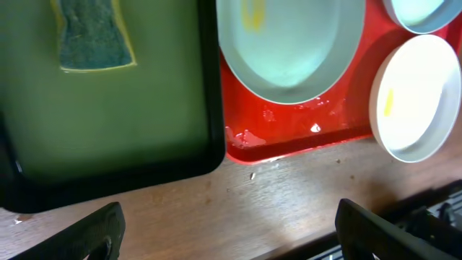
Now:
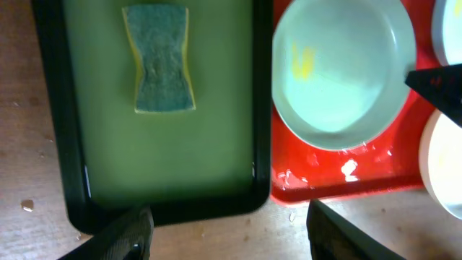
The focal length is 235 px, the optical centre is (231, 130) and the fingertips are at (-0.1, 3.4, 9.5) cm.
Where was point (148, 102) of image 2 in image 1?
[75, 58]
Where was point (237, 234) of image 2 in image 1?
[199, 197]
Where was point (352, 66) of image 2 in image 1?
[304, 15]
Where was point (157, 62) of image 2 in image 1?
[79, 7]
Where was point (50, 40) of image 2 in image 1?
out of view
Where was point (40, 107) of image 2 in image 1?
out of view
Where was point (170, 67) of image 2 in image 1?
[97, 13]
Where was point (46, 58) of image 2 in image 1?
out of view
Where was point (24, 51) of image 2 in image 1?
out of view
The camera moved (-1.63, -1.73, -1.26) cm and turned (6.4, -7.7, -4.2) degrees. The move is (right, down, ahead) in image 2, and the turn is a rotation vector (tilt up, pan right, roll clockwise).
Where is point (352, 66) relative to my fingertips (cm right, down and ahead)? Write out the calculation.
Match in image 1: (304, 15)
Lens distortion: small
Corrected for the turn = (304, 15) rotated by (-6.4, 7.7, 4.2) degrees = (344, 48)
Shift in y = 48 − 66 = -18 px
Pixels from centre = 48 − 130 = -82 px
Depth = (focal length × move down − pixels from centre × move ahead) ÷ shift = (235 × (-1.73) − (-82) × (-1.26)) ÷ (-18) = (-406.55 − 103.32) ÷ (-18) = -509.87 ÷ (-18) = 28.3 cm
Right of the camera ≈ 14.7 cm
Down from the camera ≈ -7.8 cm
Offset = (right, down, depth) − fingertips = (14.7, -7.8, 28.3) − (-0.1, 3.4, 9.5) = (14.8, -11.2, 18.8) cm
Between the fingers? no
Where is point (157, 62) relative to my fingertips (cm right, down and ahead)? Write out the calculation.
Match in image 1: (79, 7)
Lens distortion: small
Corrected for the turn = (79, 7) rotated by (-6.4, 7.7, 4.2) degrees = (134, 37)
Shift in y = 37 − 62 = -25 px
Pixels from centre = 37 − 130 = -93 px
Depth = (focal length × move down − pixels from centre × move ahead) ÷ shift = (235 × (-1.73) − (-93) × (-1.26)) ÷ (-25) = (-406.55 − 117.18) ÷ (-25) = -523.73 ÷ (-25) = 20.9 cm
Right of the camera = (x − centre x) × depth ÷ focal length = (157 − 231) × 20.9 ÷ 235 = -6.6 cm
Down from the camera = (y − centre y) × depth ÷ focal length = (62 − 130) × 20.9 ÷ 235 = -6.0 cm
Offset = (right, down, depth) − fingertips = (-6.6, -6.0, 20.9) − (-0.1, 3.4, 9.5) = (-6.5, -9.4, 11.4) cm
Between the fingers? no
